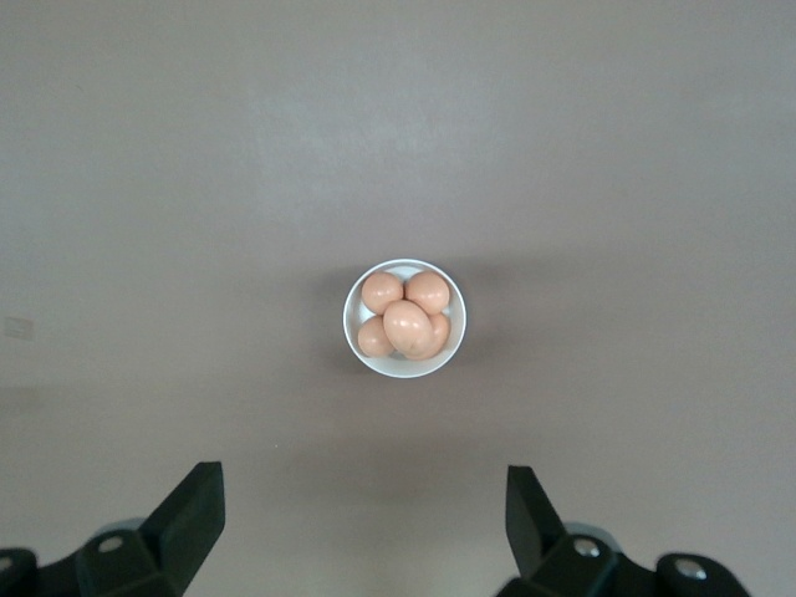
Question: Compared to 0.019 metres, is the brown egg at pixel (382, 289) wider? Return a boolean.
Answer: true

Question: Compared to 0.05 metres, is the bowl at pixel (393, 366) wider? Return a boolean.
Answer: true

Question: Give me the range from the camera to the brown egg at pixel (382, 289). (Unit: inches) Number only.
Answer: 18.0

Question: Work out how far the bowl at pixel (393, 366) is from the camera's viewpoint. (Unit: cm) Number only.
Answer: 48.6

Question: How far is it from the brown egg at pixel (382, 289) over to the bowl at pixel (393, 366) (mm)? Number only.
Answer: 83

